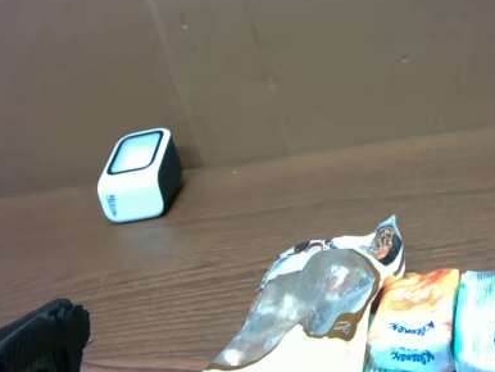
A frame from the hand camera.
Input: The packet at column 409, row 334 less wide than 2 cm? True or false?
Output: false
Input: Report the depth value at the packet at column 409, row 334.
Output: 24.6 cm
